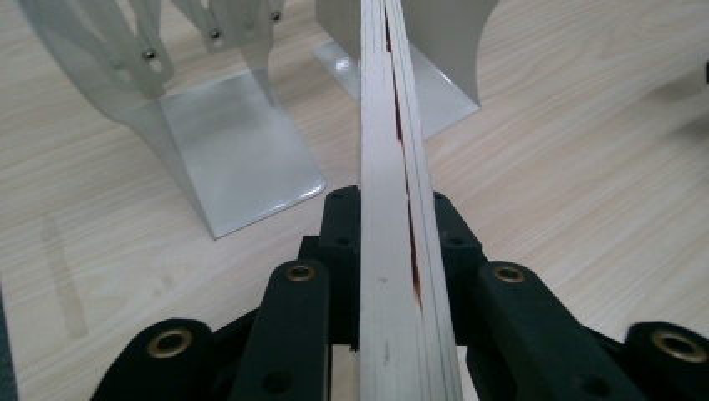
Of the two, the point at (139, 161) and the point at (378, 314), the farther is the point at (139, 161).
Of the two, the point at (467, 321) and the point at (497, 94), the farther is the point at (497, 94).
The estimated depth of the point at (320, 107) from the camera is 296 millimetres.
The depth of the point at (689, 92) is 330 millimetres.
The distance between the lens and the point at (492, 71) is 329 millimetres.
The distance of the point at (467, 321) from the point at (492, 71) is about 304 millimetres.
